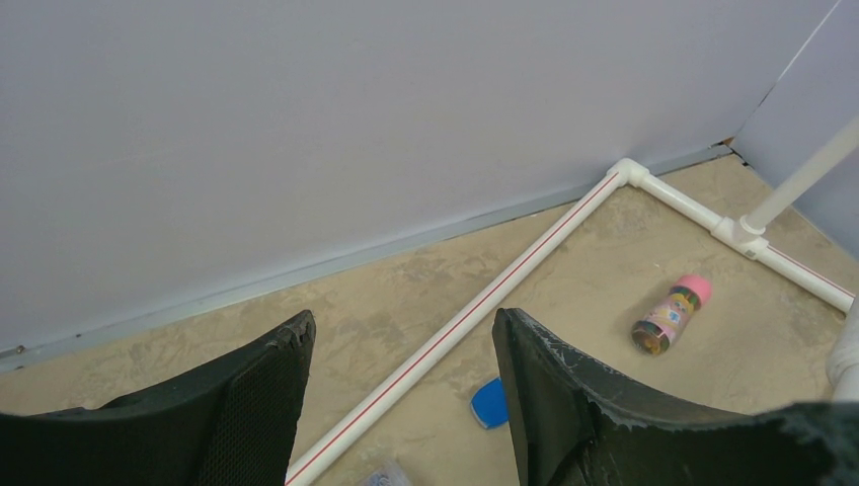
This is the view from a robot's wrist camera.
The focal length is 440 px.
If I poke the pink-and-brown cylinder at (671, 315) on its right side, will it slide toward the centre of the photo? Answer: yes
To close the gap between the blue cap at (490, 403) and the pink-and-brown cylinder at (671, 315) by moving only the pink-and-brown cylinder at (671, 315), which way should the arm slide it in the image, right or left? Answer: left
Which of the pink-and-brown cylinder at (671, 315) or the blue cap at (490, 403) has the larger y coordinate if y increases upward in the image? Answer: the pink-and-brown cylinder
